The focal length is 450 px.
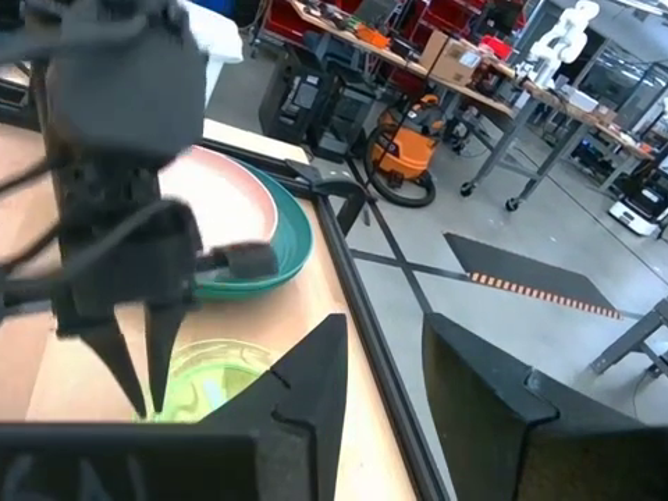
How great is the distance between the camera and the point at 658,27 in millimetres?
4928

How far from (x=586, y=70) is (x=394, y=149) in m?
3.42

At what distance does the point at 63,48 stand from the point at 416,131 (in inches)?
121.39

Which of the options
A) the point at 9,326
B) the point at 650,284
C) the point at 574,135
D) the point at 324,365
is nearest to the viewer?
the point at 324,365

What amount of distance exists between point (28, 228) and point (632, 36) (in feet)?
20.86

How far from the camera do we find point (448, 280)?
253.7 centimetres

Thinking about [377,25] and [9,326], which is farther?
[377,25]

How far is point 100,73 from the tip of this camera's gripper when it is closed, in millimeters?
154

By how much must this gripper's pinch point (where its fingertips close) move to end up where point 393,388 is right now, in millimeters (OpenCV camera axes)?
(48, 121, 345)

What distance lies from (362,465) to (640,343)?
2580mm

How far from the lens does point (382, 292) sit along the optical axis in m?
2.16

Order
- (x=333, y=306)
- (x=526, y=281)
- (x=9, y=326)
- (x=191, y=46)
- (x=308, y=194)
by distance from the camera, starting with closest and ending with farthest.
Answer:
(x=191, y=46) → (x=9, y=326) → (x=333, y=306) → (x=308, y=194) → (x=526, y=281)

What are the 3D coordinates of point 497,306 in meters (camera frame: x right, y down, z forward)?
(0.930, 0.321, 2.545)

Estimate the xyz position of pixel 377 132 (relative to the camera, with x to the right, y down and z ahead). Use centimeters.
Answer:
(30.4, -81.5, 312.6)

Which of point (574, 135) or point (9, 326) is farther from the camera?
point (574, 135)

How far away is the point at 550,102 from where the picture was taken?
10.907ft

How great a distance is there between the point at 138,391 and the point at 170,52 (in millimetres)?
201

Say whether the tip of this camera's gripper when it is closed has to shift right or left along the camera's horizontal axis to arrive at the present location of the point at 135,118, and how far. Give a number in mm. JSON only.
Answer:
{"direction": "left", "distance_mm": 93}

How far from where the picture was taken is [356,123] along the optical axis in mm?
3084

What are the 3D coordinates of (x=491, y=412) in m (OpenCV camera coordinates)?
(0.024, 0.025, 0.067)

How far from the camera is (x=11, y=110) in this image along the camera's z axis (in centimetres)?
52.9

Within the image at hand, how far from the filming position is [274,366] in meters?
0.08

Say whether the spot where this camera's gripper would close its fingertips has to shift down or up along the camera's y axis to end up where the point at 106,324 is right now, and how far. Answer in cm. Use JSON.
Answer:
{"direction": "down", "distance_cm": 2.2}

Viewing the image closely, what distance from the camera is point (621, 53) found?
504.7 centimetres

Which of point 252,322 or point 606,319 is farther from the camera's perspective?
point 606,319

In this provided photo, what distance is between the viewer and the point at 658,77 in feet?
16.39

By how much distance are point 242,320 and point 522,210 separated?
411.7 cm
